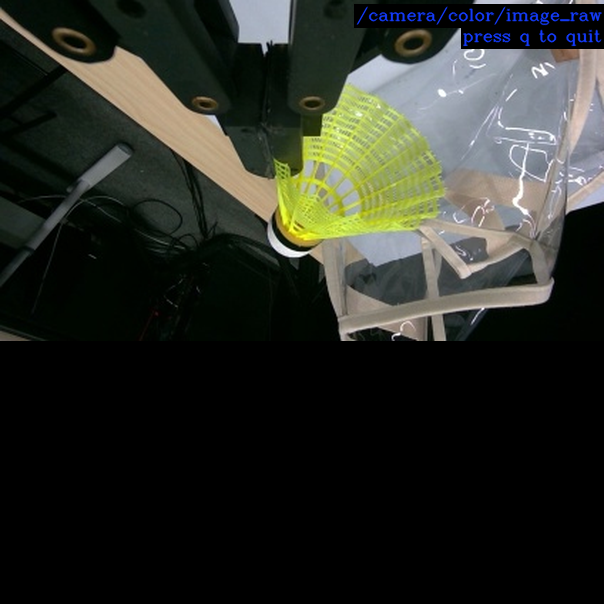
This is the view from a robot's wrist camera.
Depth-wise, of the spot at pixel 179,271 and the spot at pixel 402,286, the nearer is the spot at pixel 402,286.
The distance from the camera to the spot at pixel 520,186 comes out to twenty-six centimetres.
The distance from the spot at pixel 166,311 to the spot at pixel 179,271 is twenty-two centimetres.
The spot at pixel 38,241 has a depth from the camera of one hundred eighteen centimetres.
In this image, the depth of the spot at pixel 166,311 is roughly one hundred sixty-five centimetres.
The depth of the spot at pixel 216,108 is seven centimetres.
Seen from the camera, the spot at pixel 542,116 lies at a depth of twenty-nine centimetres.
